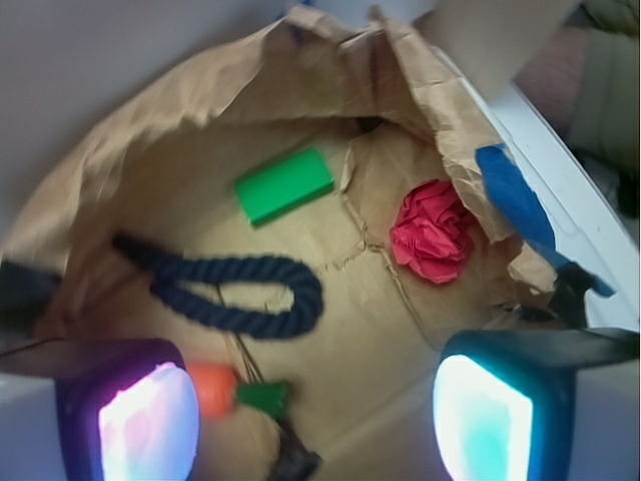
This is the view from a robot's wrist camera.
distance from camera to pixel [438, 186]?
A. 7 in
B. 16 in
A.
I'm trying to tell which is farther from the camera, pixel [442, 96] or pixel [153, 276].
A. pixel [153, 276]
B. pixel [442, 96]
A.
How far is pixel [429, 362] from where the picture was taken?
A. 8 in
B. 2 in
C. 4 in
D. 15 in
A.
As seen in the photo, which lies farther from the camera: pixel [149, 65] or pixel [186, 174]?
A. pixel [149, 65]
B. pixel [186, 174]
B.
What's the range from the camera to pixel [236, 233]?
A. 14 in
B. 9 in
B.
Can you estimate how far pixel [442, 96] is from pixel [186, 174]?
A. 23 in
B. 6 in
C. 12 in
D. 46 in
B.
